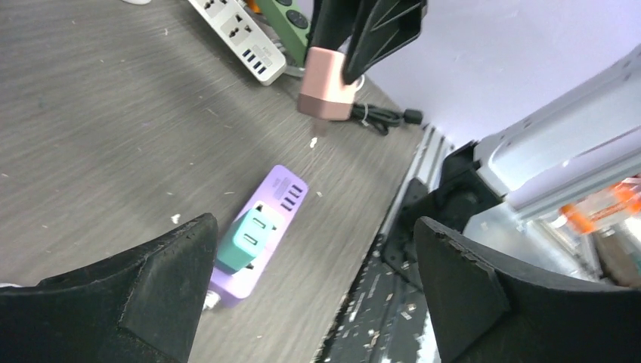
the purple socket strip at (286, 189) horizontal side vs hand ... left
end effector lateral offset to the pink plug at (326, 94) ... 0.7 cm to the right
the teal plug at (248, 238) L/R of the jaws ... left
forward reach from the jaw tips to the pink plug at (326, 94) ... 10.4 cm
